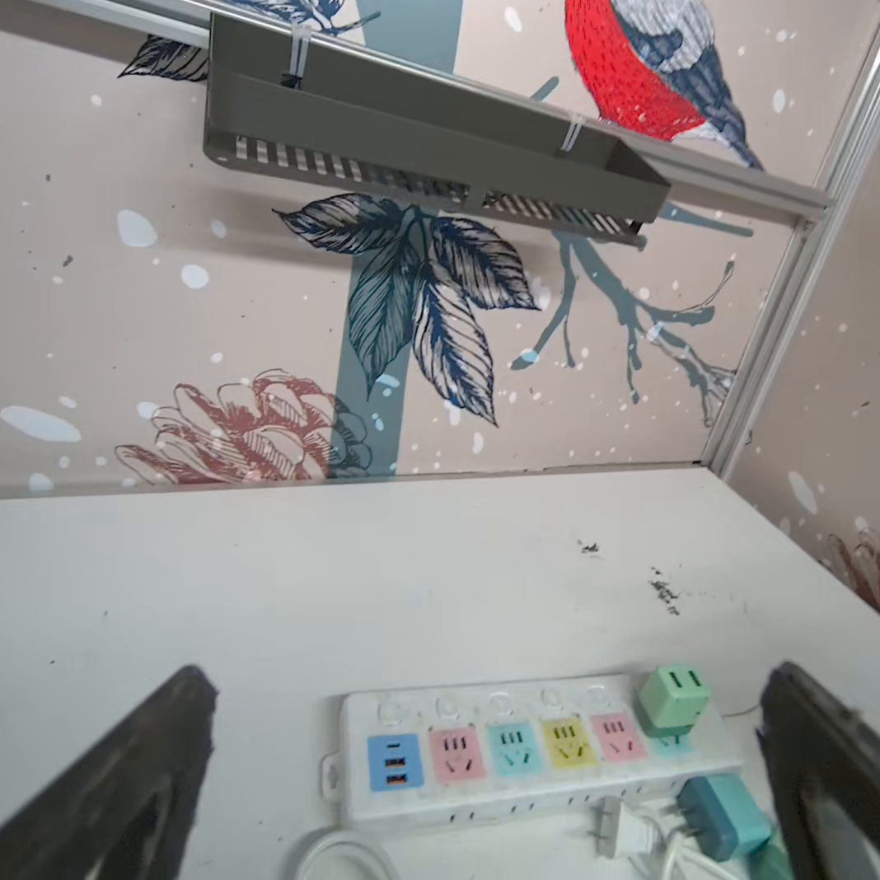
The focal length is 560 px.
**Question:** The green plug: which way does the white power strip have to move to get there, right or left?
1) right
2) left
**Answer:** 1

**Question:** would the gripper's fingertips end up beyond the white power strip after going 30 cm forward?
1) Yes
2) No
**Answer:** 1

**Question:** Would going 9 cm forward take the gripper's fingertips beyond the green plug?
1) Yes
2) No
**Answer:** 2

